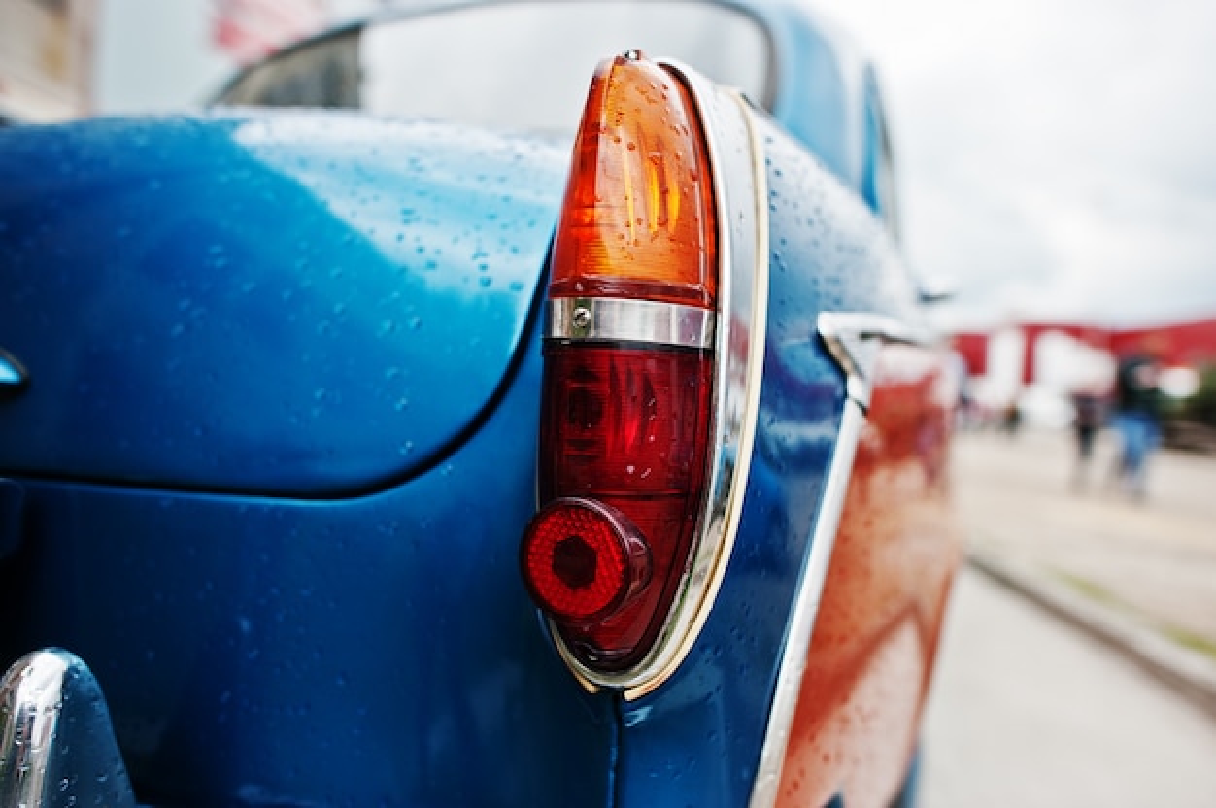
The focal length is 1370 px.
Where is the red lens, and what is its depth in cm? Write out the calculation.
Position in the image: (630, 467)
Opposite edges: (622, 346), (634, 661)
Apparent size = √((634 - 622)² + (661 - 346)²) = 315 px
Real size ≈ 15.3 cm
Depth = focal length × real size / apparent size = 1370 × 15.3 / 315 = 66.5 cm
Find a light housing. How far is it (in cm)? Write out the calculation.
Position in the image: (649, 368)
Opposite edges: (626, 694), (678, 65)
Apparent size = √((678 - 626)² + (694 - 65)²) = 631 px
Real size ≈ 30.9 cm
Depth = focal length × real size / apparent size = 1370 × 30.9 / 631 = 67.1 cm
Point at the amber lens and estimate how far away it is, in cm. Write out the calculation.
Position in the image: (638, 195)
Opposite edges: (638, 59), (638, 296)
Apparent size = 296 - 59 = 237 px
Real size ≈ 11.6 cm
Depth = focal length × real size / apparent size = 1370 × 11.6 / 237 = 67.1 cm
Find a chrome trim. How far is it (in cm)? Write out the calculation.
Position in the image: (731, 381)
Opposite edges: (661, 684), (748, 107)
Apparent size = √((748 - 661)² + (684 - 107)²) = 584 px
Real size ≈ 29.1 cm
Depth = focal length × real size / apparent size = 1370 × 29.1 / 584 = 68.3 cm
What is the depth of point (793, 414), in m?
0.724
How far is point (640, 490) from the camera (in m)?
0.663
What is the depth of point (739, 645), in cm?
69.3
